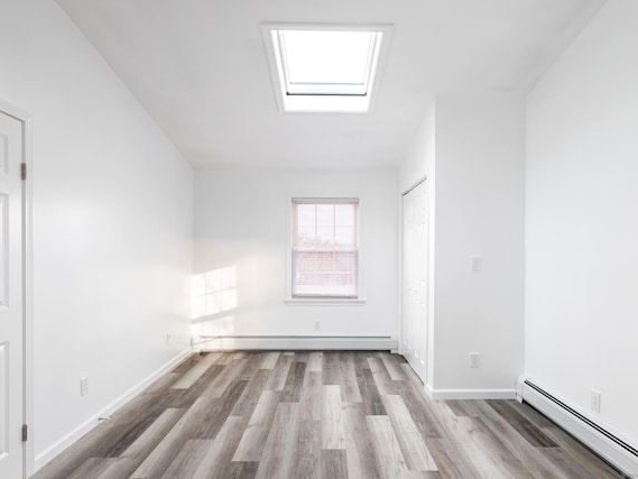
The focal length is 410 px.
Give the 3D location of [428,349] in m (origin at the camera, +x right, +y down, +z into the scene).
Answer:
(1.00, 0.99, 3.71)

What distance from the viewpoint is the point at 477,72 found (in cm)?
331

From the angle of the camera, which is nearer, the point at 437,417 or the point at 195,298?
the point at 437,417

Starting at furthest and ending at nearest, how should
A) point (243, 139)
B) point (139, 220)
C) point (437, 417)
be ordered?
point (243, 139), point (139, 220), point (437, 417)

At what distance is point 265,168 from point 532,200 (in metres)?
3.16

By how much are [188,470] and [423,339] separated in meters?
2.42

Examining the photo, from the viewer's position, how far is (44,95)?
8.23 feet

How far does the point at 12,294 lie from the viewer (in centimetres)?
224

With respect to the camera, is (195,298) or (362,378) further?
(195,298)

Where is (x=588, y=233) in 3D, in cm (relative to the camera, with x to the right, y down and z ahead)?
(180, -4, 274)

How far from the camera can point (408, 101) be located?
3.77 metres

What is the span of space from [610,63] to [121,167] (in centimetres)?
364

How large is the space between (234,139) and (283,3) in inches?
79.9

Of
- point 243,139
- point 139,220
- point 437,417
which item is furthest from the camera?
point 243,139

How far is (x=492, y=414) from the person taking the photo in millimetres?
3200

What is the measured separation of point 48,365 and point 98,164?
4.74 feet

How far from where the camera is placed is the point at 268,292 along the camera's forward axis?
5.28m

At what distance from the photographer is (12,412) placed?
2.24 m

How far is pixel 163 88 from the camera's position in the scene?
361cm

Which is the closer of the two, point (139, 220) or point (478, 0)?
point (478, 0)

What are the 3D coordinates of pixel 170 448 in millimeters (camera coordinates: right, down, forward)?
(-951, 1340, 2647)

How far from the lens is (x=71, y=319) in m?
2.75

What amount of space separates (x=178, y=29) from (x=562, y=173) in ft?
9.79
